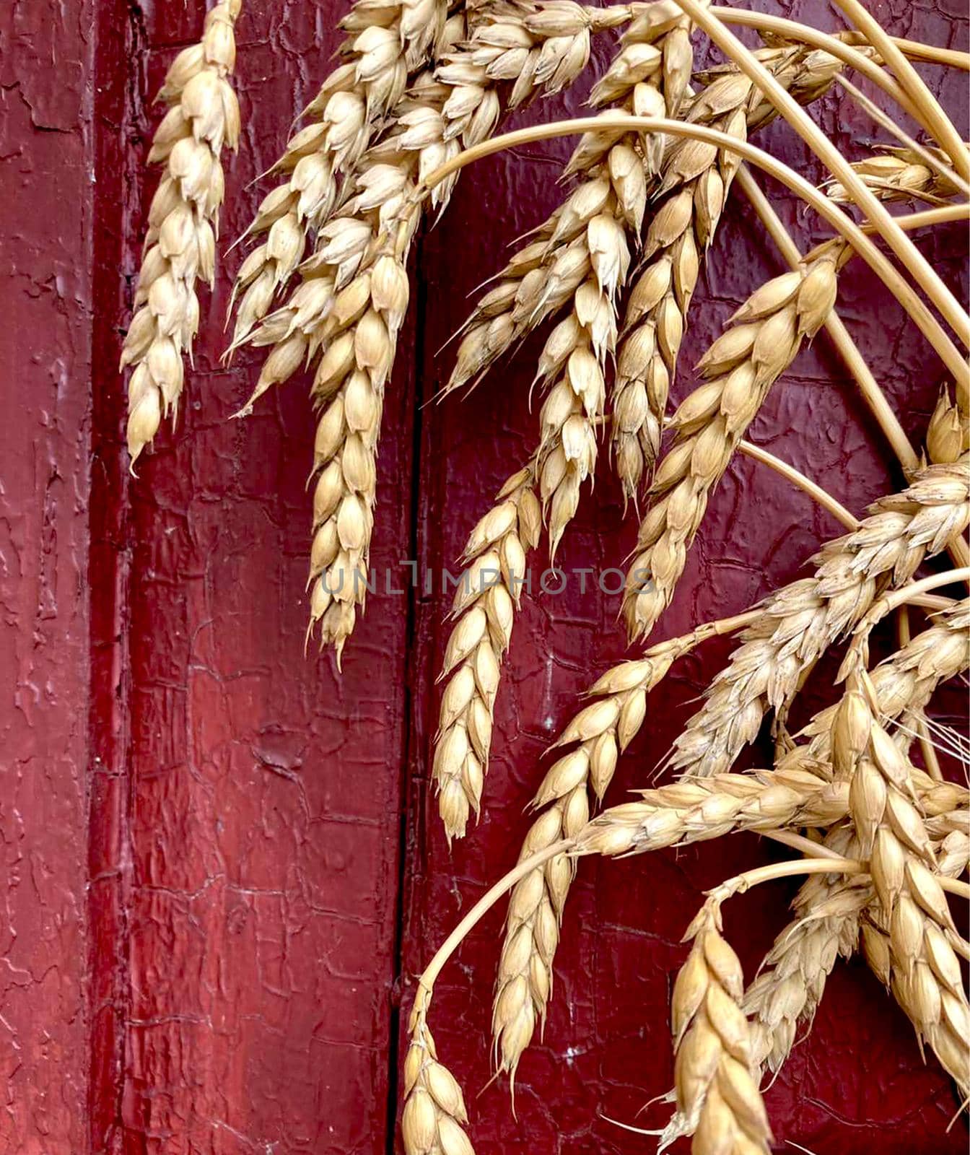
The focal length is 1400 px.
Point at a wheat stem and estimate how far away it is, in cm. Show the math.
Location: (834, 327)
Opposite edges: (742, 165), (915, 468)
Span in pixels = √((915 - 742)² + (468 - 165)²) = 349 px
Real span ≈ 7.1 cm
Depth = focal length × real span / span in pixels = 1400 × 7.1 / 349 = 28.5 cm
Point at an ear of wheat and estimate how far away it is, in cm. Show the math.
Location: (721, 426)
Opposite edges: (627, 627), (825, 257)
Span in pixels = √((825 - 627)² + (627 - 257)²) = 420 px
Real span ≈ 7.7 cm
Depth = focal length × real span / span in pixels = 1400 × 7.7 / 420 = 25.7 cm
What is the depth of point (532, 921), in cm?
26.7
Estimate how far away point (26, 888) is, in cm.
30.6
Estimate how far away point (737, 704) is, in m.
0.264
